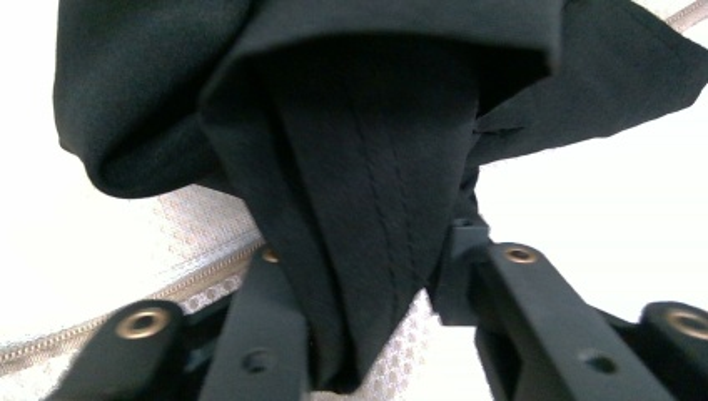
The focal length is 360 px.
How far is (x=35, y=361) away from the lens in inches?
3.62

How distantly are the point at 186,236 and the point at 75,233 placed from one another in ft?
0.101

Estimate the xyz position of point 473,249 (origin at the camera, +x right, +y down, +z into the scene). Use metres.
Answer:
(0.026, 0.011, 0.079)

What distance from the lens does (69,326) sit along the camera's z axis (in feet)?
0.315

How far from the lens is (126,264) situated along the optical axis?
4.11 inches

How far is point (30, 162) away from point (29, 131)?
0.037 feet

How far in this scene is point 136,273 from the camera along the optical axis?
0.104m

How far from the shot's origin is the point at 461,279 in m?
0.081

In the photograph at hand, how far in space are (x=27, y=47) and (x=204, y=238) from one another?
8.8 cm

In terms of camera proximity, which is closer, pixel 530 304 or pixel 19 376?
pixel 530 304

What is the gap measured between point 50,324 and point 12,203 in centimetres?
3.9

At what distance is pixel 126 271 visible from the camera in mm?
103

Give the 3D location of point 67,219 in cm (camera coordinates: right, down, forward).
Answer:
(-8.5, 0.6, 10.6)

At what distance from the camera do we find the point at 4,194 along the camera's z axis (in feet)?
0.348

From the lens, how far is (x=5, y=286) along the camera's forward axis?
0.097 metres

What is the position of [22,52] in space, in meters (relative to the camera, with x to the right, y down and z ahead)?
(-0.109, -0.049, 0.119)

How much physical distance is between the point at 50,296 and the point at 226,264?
47 millimetres

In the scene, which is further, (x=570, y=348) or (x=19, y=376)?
(x=19, y=376)

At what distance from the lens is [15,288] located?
0.320 feet
